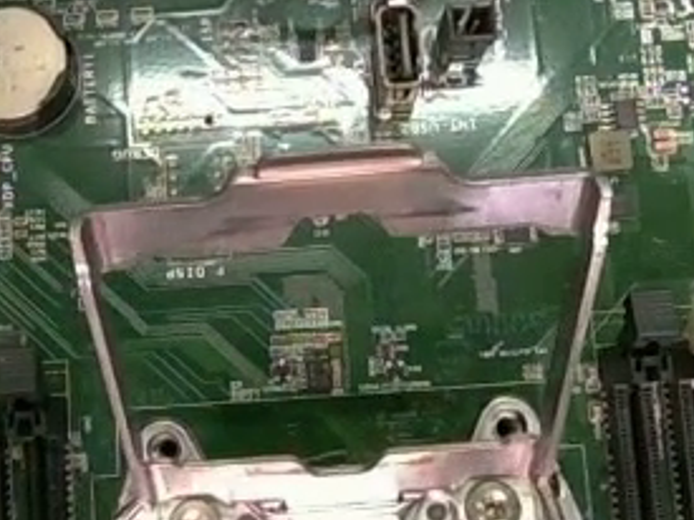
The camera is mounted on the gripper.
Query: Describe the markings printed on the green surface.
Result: Small white letters and outlines
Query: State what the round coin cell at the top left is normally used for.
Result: Keeping the clock and settings powered
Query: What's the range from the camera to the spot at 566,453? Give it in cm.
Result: The depth is 16.3 centimeters.
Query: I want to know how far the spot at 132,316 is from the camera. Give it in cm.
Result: I'd say 16.4 centimeters.
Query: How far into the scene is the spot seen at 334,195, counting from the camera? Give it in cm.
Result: Roughly 10.6 centimeters.
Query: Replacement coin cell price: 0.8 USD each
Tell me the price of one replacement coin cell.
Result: 0.8 USD
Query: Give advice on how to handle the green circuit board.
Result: Hold it by its edges and ground yourself first to avoid static damage.
